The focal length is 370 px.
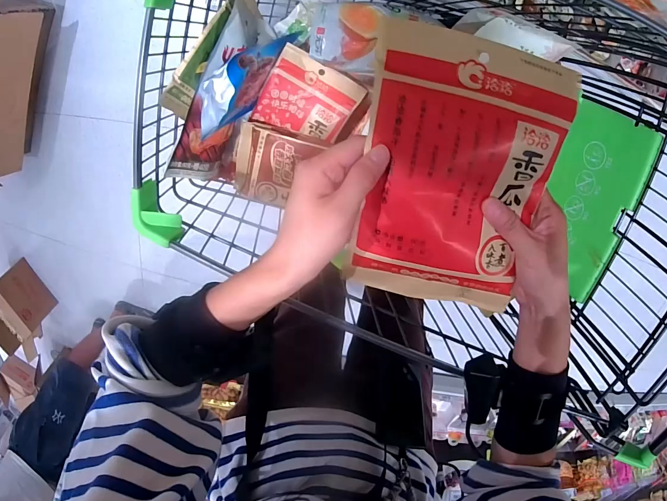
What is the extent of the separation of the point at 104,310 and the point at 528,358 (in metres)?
1.710

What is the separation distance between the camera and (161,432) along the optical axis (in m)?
0.236

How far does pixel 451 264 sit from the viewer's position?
0.268 meters

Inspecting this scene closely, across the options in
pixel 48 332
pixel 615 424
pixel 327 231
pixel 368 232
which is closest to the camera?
pixel 327 231

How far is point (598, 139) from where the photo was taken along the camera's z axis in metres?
0.384

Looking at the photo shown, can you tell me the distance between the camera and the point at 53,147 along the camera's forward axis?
1008mm

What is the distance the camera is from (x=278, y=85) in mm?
487

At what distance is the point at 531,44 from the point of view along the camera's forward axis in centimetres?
41.0

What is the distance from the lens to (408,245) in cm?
26.3

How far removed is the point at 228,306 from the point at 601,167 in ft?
1.556

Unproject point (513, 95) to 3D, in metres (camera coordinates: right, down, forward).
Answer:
(0.120, -0.104, 0.210)

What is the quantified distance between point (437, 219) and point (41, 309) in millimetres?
1906

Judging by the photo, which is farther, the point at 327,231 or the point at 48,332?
the point at 48,332

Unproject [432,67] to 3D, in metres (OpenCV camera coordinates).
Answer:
(0.064, -0.118, 0.212)

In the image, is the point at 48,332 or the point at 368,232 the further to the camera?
the point at 48,332

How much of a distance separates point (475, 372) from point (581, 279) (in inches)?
10.14

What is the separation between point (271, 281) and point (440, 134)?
0.490 ft

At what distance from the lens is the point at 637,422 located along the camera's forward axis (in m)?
1.381

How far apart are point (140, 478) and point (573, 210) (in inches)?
22.20

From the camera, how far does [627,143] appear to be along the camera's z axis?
1.126ft

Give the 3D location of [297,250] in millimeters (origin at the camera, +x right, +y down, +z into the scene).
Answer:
(-24, 0, 241)

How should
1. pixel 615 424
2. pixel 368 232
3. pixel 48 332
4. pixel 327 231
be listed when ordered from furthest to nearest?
pixel 48 332
pixel 615 424
pixel 368 232
pixel 327 231
